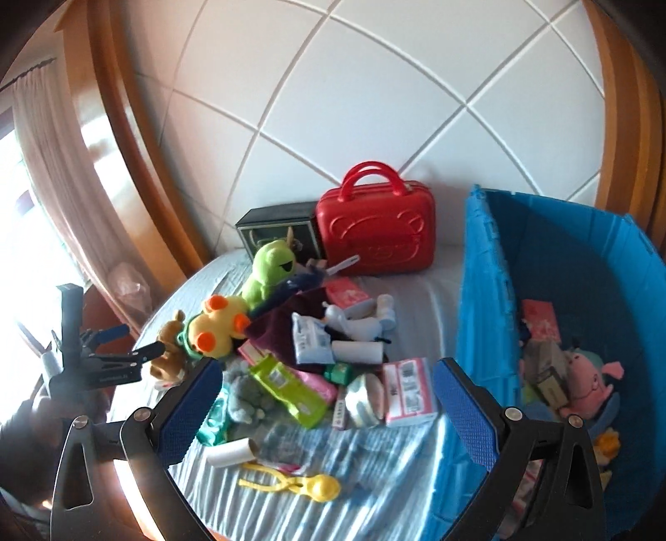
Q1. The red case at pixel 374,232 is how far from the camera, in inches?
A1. Approximately 23.4 in.

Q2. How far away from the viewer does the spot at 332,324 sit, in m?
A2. The camera is 0.512 m from the spot at 332,324.

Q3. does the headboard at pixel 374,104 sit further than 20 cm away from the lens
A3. yes

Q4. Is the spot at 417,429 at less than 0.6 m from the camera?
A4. yes

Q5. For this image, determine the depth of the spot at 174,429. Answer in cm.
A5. Estimated at 6.6 cm.

